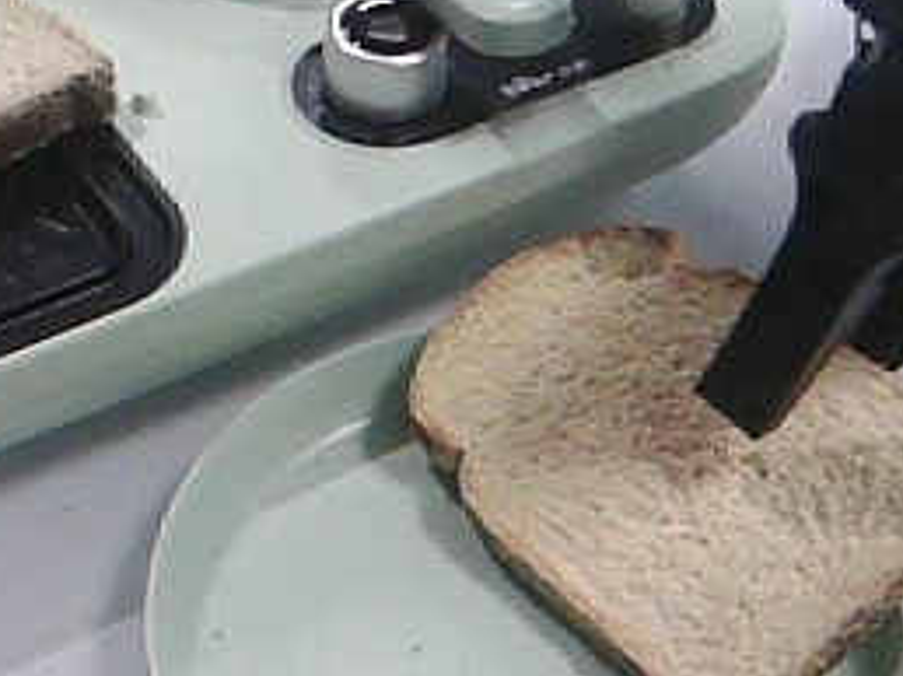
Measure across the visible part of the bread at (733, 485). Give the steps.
True span ≈ 13.6 cm
Edges: (516, 260), (869, 625)
Apparent span = √((869 − 516)² + (625 − 260)²) = 508 px
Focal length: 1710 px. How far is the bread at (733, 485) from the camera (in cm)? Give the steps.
Distance = focal length × true span / apparent span = 1710 × 13.6 / 508 = 45.8 cm
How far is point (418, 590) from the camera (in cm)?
44.0
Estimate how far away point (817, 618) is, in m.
0.416
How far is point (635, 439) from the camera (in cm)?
44.6
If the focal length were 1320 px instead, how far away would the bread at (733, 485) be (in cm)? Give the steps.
Distance = focal length × true span / apparent span = 1320 × 13.6 / 508 = 35.3 cm
